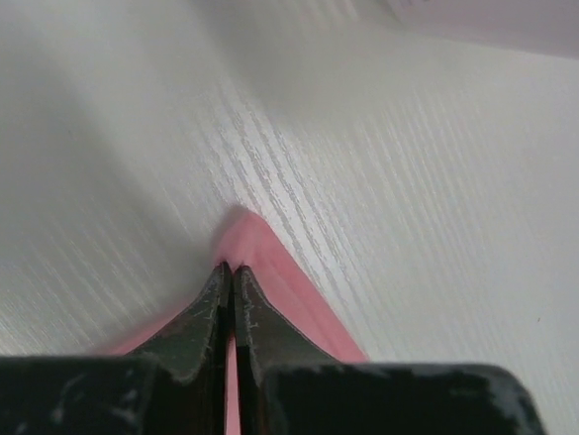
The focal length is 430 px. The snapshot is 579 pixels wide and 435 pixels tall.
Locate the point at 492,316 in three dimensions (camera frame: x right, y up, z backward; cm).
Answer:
(8.7, -4.3, -19.4)

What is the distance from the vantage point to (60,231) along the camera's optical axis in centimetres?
13.1

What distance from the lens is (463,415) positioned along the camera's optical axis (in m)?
0.033

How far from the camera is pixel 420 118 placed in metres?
0.167

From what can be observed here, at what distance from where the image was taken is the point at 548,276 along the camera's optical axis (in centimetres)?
20.1

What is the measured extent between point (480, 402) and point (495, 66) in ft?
0.557

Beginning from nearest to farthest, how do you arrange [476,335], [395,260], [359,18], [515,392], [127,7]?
[515,392], [127,7], [359,18], [395,260], [476,335]

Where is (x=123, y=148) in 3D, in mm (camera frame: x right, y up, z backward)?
(-54, 22, -133)

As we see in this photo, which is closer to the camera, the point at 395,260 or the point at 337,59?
the point at 337,59

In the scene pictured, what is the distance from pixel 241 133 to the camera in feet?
0.476

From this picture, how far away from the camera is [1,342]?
0.428 feet

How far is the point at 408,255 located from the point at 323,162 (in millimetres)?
52

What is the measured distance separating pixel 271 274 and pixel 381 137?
0.065 meters

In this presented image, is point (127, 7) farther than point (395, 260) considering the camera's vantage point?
No

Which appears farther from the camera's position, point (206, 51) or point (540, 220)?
point (540, 220)

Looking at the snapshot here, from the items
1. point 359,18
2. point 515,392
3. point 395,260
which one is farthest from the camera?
point 395,260

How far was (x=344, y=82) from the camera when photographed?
6.07 inches

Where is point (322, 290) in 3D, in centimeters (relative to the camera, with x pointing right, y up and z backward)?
(1.2, -2.8, -16.5)

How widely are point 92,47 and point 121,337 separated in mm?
96

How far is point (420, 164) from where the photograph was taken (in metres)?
0.170

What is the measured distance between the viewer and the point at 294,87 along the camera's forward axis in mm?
149

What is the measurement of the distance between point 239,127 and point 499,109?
106 millimetres
